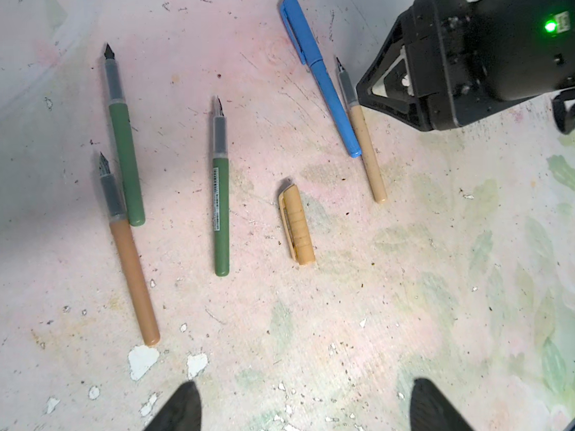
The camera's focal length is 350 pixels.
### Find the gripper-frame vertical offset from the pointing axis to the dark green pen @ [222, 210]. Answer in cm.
Move the gripper 3.7 cm down.

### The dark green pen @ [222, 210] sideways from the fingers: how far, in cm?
Best guess: 5.9 cm to the left.

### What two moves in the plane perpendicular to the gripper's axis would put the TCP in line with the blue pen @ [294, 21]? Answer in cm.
Go 0.9 cm to the left and 7.4 cm up.

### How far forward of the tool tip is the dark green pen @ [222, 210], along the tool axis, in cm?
Something like 15.1 cm.

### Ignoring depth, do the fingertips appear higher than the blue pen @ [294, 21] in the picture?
No.

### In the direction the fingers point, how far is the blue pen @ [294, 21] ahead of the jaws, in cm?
24.8 cm more.

